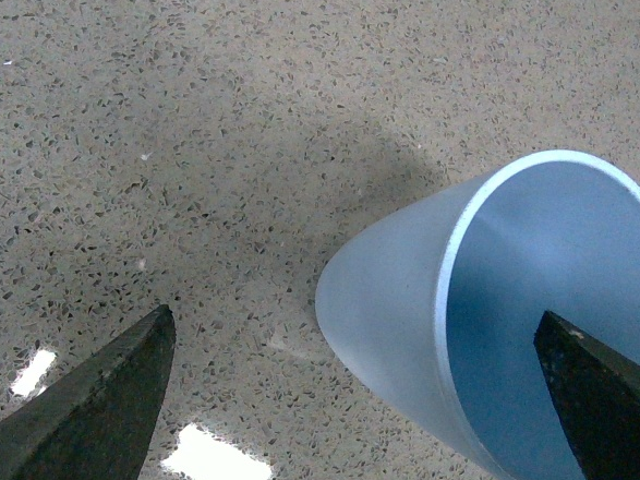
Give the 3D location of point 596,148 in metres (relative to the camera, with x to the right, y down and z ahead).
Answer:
(0.166, -0.055, 0.262)

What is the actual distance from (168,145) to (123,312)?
66 millimetres

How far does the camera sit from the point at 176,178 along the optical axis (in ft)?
0.552

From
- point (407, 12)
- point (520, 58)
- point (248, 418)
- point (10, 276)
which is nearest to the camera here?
point (10, 276)

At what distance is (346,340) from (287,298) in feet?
0.163

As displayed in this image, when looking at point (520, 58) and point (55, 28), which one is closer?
point (55, 28)

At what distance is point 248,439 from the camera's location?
6.61 inches

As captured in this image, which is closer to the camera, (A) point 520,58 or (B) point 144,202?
(B) point 144,202

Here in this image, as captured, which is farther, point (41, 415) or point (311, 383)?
point (311, 383)

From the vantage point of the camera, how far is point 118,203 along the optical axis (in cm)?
16.0

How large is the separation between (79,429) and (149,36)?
156mm

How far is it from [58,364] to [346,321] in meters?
0.100

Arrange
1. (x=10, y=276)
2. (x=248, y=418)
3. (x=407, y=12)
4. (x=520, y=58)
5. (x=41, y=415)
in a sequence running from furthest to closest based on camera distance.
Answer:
(x=520, y=58), (x=407, y=12), (x=248, y=418), (x=10, y=276), (x=41, y=415)

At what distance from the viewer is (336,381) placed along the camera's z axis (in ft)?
0.603

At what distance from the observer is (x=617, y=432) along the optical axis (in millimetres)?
78

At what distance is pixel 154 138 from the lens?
16.7 cm

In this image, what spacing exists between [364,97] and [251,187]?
7.1 centimetres

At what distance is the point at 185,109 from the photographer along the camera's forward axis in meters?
0.173

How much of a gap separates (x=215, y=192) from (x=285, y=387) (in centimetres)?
8.4

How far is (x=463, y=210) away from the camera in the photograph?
88mm

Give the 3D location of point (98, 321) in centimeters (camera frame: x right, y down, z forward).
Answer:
(-7.9, 2.9, 15.3)

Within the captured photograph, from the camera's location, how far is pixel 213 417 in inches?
6.46

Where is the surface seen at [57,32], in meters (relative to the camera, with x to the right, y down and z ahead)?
(-0.097, -0.077, 0.159)
